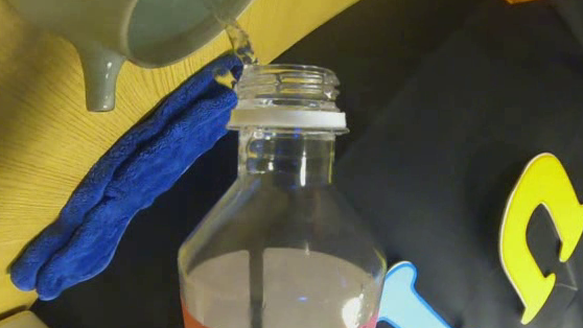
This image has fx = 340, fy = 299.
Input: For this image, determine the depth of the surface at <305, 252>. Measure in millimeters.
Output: ~70 mm
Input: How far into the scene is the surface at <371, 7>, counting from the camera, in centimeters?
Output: ~52.9 cm
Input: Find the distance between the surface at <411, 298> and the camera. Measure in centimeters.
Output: ~44.8 cm
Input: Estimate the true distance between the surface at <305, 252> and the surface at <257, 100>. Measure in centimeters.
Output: ~4.1 cm
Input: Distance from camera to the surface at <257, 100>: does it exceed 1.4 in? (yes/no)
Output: yes
